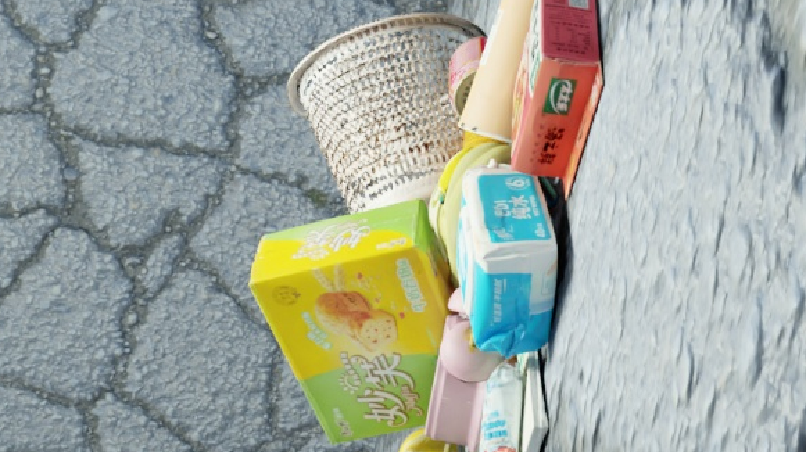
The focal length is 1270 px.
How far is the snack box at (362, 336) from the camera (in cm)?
114.6
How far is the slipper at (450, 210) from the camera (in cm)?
107.8
